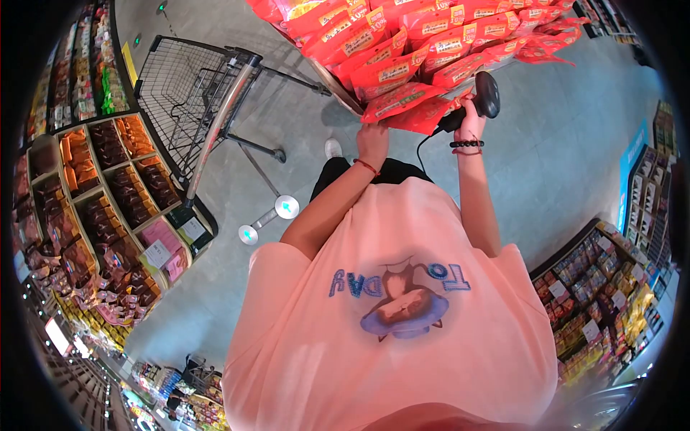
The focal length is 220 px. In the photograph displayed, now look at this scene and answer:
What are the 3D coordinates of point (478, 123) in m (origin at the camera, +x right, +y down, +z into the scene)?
(0.236, -0.168, 0.332)

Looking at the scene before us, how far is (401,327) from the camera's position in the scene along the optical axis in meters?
0.16

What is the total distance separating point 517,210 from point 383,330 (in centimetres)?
180.4

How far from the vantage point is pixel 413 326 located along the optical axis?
0.534 feet

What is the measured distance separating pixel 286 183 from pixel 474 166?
4.200 ft

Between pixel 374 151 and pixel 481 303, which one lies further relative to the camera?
pixel 374 151

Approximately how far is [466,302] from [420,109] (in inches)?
13.95

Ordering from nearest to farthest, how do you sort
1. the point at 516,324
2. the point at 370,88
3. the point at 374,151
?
the point at 516,324 < the point at 370,88 < the point at 374,151

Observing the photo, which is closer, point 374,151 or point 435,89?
point 435,89

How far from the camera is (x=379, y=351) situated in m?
0.15

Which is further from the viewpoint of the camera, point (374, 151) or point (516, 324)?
point (374, 151)

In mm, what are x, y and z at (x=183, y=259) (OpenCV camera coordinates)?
(-1191, 318, 1225)

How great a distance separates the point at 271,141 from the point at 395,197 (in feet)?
3.86

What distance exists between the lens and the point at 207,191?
4.919 ft

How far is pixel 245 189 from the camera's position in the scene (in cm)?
148.7

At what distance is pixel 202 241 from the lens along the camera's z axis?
1.37 metres

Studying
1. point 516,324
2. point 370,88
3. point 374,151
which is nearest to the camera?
point 516,324

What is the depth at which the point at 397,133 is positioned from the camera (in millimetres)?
1242

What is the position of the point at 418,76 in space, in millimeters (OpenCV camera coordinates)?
(159, -321, 424)

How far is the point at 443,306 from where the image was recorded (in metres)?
0.18

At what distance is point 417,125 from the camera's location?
0.34 metres

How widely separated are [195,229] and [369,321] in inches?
64.94

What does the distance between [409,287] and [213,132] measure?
1.791 ft
